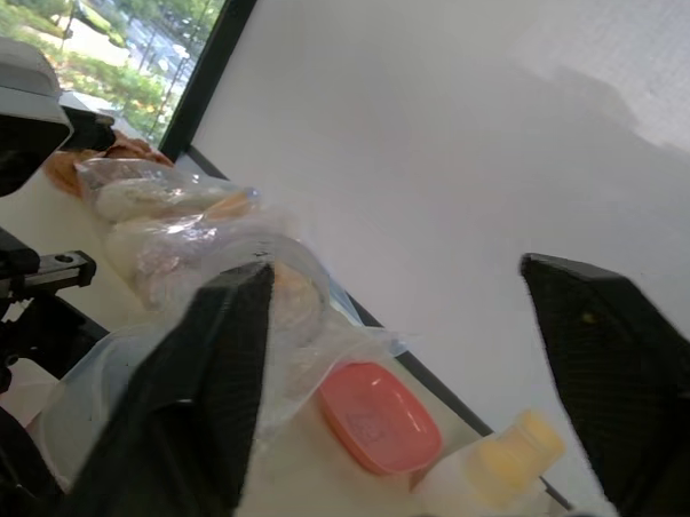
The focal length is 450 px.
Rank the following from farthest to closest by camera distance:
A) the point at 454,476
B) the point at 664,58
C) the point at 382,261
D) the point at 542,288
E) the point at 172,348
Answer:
1. the point at 382,261
2. the point at 664,58
3. the point at 454,476
4. the point at 542,288
5. the point at 172,348

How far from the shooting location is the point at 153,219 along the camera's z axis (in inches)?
20.16

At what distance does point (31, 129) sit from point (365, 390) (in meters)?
0.428

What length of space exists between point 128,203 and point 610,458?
20.48 inches

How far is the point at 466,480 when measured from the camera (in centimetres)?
38.4

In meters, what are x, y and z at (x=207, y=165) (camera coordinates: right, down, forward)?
(-0.263, -0.179, 0.861)

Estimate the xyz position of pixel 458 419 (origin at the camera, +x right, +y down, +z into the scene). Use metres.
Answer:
(0.162, 0.230, 0.649)

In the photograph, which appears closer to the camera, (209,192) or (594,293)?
(594,293)

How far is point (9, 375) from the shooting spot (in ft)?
0.532

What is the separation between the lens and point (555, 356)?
0.292ft

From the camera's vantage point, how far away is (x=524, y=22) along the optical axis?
0.584 metres

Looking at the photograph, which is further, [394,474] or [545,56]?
[545,56]

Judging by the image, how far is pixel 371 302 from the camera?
2.328 feet

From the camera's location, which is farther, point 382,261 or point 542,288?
point 382,261

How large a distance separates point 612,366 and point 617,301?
0.034 feet

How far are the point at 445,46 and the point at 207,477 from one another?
0.678 m

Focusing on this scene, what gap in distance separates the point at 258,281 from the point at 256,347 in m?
0.014

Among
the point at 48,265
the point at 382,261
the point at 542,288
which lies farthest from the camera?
the point at 382,261

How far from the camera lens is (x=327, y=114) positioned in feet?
2.427

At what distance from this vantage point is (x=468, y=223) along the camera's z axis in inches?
25.10

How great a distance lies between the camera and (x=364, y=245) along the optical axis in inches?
28.10

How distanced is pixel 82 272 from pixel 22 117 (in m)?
0.085

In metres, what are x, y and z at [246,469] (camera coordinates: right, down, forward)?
(-0.017, 0.037, 0.080)
